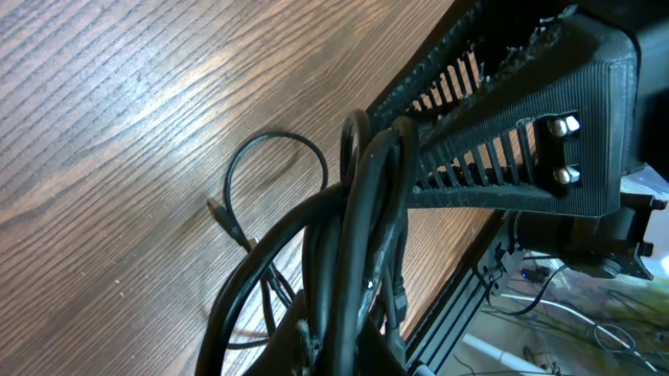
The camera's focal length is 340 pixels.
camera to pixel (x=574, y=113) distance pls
~8.9 cm.
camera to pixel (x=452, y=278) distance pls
~43.3 cm.
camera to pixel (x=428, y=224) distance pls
~41.1 cm.
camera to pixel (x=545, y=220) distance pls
~39.9 cm.
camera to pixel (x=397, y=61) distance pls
~37.2 cm.
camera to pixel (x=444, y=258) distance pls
~42.8 cm.
